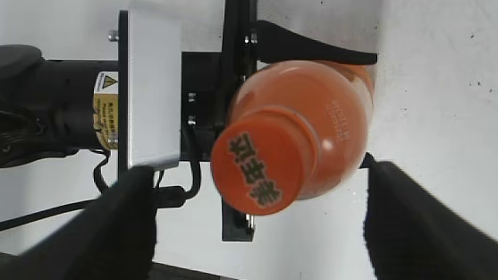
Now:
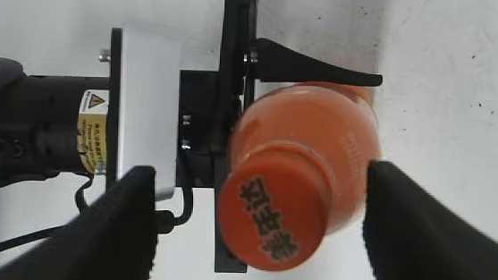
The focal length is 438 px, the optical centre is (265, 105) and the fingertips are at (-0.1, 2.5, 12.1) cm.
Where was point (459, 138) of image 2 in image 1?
[458, 116]
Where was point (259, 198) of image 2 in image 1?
[246, 151]
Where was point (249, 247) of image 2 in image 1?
[238, 194]
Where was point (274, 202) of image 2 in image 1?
[259, 155]
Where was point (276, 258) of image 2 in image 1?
[262, 203]
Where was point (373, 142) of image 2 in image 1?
[359, 110]
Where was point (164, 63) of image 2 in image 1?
[166, 41]
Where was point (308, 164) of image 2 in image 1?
[292, 124]
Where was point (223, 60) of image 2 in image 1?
[225, 42]
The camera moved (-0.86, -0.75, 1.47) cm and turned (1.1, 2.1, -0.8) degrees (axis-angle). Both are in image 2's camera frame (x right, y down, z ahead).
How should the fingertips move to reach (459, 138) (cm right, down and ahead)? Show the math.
In image 1: (458, 116)
Lens distortion: small
With the camera's turn undone = (458, 116) rotated by (-1.1, -2.1, 0.8) degrees = (439, 127)
Shift in x = 439 - 459 = -20 px
Pixels from centre = 439 - 265 = 174 px
Depth = (focal length · move right - pixels from centre · move ahead) / shift = (438 · (-0.86) - 174 · 1.47) / (-20) = (-376.68 - 255.78) / (-20) = -632.46 / (-20) = 31.6 cm
Right of the camera ≈ 13.8 cm
Down from the camera ≈ 2.4 cm
From the fingertips = (right, down, depth) - fingertips = (13.8, 2.4, 31.6) - (-0.1, 2.5, 12.1) = (13.9, -0.1, 19.5) cm
Would the fingertips close on that exact spot? no
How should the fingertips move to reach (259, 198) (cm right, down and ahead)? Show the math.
In image 1: (246, 151)
Lens distortion: small
With the camera's turn undone = (246, 151) rotated by (-1.1, -2.1, 0.8) degrees = (229, 159)
Shift in y = 159 - 198 = -39 px
Pixels from centre = 159 - 105 = 54 px
Depth = (focal length · move down - pixels from centre · move ahead) / shift = (438 · (-0.75) - 54 · 1.47) / (-39) = (-328.5 - 79.38) / (-39) = -407.88 / (-39) = 10.5 cm
Right of the camera = (x - centre x) · depth / focal length = (259 - 265) · 10.5 / 438 = -0.1 cm
Down from the camera = (y - centre y) · depth / focal length = (198 - 105) · 10.5 / 438 = 2.2 cm
From the fingertips = (right, down, depth) - fingertips = (-0.1, 2.2, 10.5) - (-0.1, 2.5, 12.1) = (0.0, -0.3, -1.6) cm
Would the fingertips close on that exact spot? maybe
